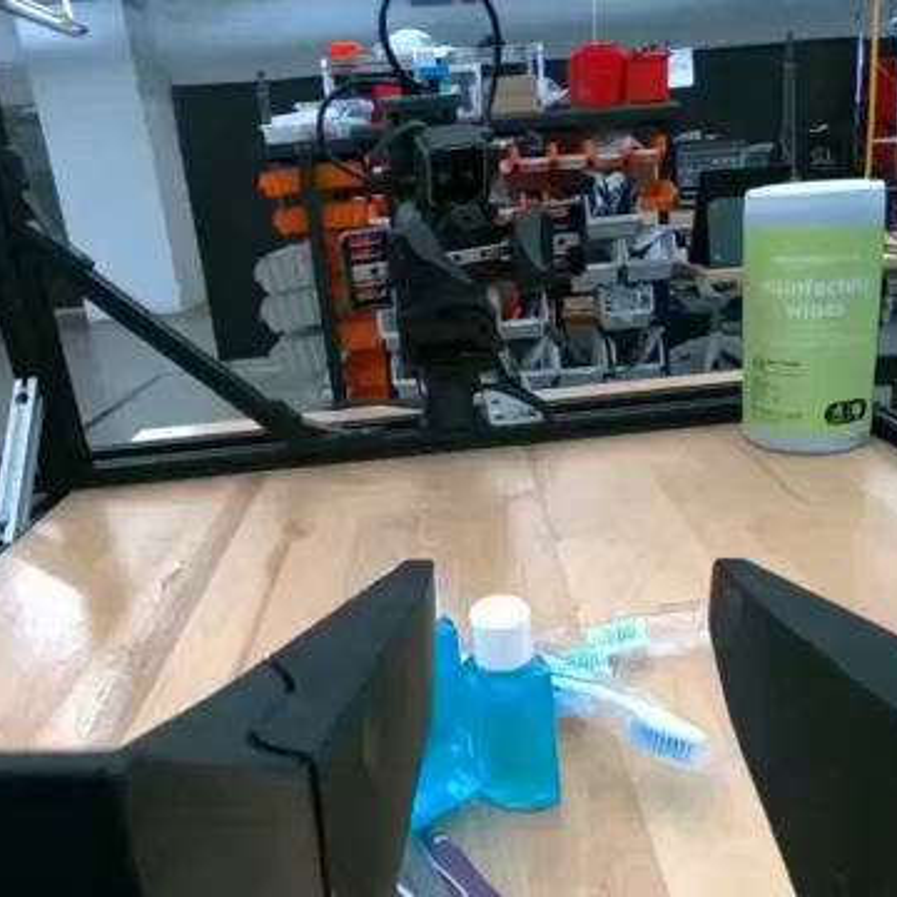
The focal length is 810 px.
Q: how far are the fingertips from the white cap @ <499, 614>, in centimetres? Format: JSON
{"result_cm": 19.6}
